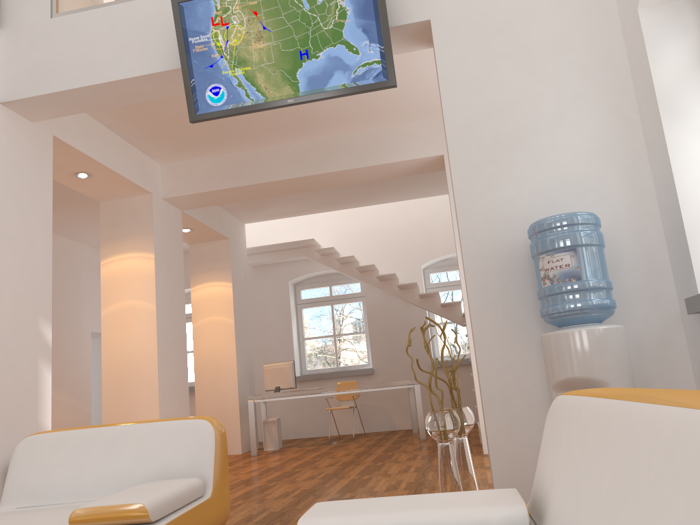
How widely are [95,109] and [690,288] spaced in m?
4.22

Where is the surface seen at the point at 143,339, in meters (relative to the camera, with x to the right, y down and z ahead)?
(-2.14, 0.80, 6.30)

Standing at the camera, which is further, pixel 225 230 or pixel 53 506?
pixel 225 230

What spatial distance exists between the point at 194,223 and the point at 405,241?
3.80 meters

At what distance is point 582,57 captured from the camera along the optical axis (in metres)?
3.68

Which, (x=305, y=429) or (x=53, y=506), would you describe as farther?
(x=305, y=429)

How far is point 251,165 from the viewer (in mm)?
6661

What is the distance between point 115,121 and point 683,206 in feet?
15.9

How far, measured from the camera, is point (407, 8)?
3.96 meters

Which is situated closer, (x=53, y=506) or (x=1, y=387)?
(x=53, y=506)

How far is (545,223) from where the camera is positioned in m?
3.14

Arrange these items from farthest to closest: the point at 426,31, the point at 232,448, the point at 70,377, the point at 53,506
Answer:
the point at 70,377
the point at 232,448
the point at 426,31
the point at 53,506

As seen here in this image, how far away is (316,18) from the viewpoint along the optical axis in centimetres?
385

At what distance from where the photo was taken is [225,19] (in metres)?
3.95

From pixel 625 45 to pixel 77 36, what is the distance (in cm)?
373

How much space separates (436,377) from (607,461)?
259 cm

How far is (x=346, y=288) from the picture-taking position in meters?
12.4

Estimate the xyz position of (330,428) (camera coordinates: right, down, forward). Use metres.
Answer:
(-0.32, 2.71, 9.89)

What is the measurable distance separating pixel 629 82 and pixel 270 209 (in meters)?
6.01

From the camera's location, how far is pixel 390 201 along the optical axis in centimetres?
906

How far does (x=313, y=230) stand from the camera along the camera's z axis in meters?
10.6

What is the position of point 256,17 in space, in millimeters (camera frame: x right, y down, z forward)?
(-602, -1581, 3912)

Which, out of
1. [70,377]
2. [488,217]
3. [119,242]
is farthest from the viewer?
[70,377]
